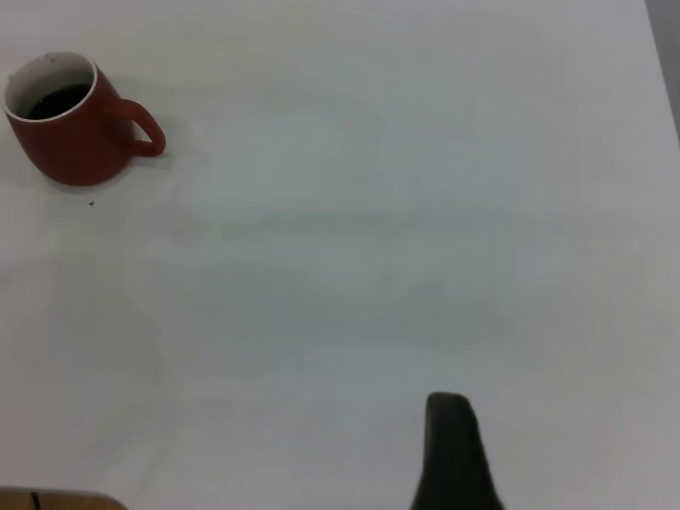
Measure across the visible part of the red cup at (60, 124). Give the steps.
Real size ≈ 8.7 cm
Edge pixels: (22, 144), (118, 96)
Size in the image = √((118 − 22)² + (144 − 96)²) = 107 px
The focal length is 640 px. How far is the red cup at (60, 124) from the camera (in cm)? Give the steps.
Depth = focal length × real size / size in the image = 640 × 8.7 / 107 = 52.0 cm
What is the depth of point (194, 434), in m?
0.467
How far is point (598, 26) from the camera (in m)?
0.654
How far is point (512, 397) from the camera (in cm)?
47.4
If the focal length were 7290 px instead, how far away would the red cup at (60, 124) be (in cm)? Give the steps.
Depth = focal length × real size / size in the image = 7290 × 8.7 / 107 = 592.7 cm
